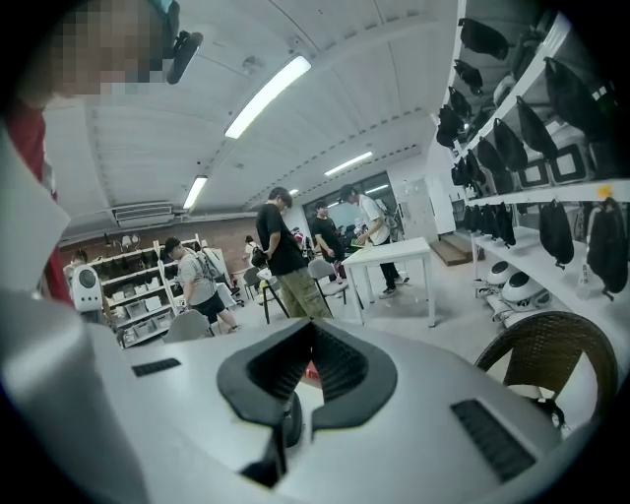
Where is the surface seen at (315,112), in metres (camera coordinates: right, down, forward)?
(0.023, -2.033, 1.805)

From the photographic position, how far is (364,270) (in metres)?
1.882

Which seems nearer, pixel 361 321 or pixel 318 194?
pixel 361 321

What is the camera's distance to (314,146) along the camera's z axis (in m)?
2.721

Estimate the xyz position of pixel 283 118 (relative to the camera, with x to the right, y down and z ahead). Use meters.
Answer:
(-0.459, -1.895, 1.776)

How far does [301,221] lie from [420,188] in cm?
390.0

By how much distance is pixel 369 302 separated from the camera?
76.17 inches

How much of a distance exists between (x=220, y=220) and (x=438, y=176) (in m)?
6.545

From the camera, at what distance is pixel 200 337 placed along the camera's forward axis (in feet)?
3.591

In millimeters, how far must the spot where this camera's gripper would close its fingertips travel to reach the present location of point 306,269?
1369

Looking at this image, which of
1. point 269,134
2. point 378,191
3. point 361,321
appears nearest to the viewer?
point 361,321

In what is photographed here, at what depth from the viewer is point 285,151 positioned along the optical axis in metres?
2.638

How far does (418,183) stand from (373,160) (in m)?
1.504

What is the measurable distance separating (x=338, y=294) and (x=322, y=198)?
3730mm

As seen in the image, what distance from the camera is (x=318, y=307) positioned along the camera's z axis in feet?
4.496

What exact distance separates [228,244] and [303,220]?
263.6 centimetres

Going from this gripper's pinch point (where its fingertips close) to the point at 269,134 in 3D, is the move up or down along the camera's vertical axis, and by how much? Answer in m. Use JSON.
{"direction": "up", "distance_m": 1.880}

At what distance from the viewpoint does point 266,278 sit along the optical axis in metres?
2.708

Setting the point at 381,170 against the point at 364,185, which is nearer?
the point at 381,170

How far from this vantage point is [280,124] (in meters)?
1.883

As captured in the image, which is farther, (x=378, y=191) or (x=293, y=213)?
(x=293, y=213)

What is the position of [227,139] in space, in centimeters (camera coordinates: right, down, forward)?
(-131.9, -164.0, 179.1)

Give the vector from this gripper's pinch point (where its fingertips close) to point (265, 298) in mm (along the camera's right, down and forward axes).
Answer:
(-666, 675, 1825)

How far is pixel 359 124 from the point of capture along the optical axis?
226.9 cm

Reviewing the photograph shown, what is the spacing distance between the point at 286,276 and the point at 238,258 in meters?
3.777

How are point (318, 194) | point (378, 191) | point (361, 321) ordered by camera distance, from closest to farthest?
point (361, 321) → point (378, 191) → point (318, 194)

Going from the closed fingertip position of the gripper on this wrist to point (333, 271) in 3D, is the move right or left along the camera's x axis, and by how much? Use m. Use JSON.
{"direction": "right", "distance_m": 0.270}
